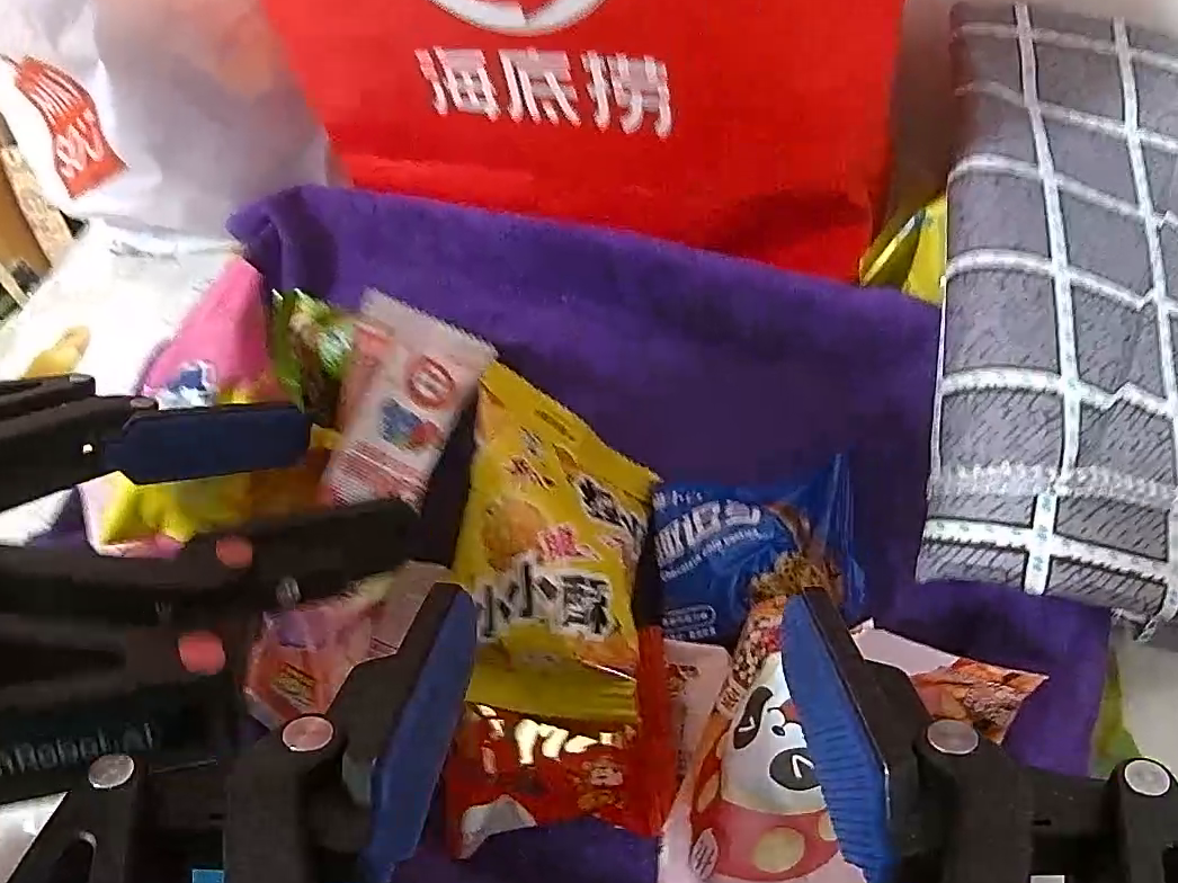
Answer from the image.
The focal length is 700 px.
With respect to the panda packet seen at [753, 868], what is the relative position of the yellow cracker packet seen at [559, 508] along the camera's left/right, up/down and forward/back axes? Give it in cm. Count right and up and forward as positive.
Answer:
(-4.0, 6.2, 5.8)
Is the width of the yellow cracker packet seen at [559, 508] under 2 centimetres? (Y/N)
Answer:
N.
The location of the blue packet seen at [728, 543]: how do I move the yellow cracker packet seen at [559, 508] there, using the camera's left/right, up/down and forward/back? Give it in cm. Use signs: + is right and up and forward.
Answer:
(4.4, -1.3, 2.4)
